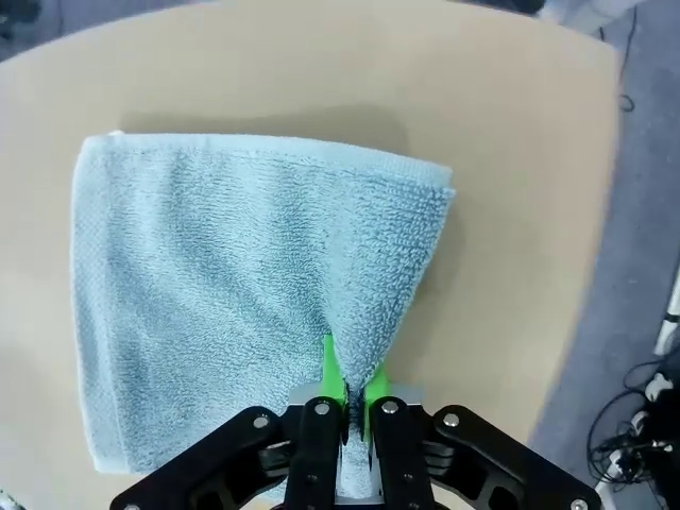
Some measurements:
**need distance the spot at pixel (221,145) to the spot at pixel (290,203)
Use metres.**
0.035 m

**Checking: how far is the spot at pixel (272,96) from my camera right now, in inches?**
5.9 in

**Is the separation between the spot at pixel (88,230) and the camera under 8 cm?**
no

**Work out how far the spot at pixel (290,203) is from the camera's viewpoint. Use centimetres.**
13.1 cm

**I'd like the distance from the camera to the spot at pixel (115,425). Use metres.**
0.160 m

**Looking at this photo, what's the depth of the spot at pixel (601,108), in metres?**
0.129 m

